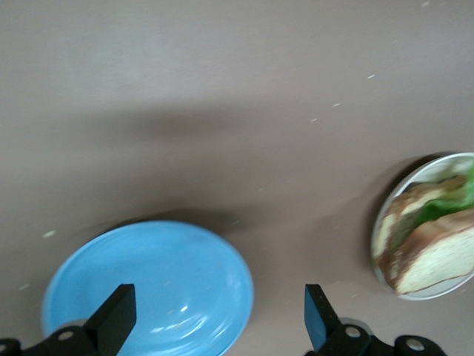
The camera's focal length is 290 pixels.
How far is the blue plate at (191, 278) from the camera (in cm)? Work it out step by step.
Real size: about 19.9 cm
Opposite edges: (47, 288), (252, 288)
Size in the image = 252 - 47 = 205 px
Depth = focal length * real size / size in the image = 290 * 19.9 / 205 = 28.2 cm
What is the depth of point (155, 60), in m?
0.249
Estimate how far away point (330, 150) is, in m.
0.314
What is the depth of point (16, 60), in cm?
22.6
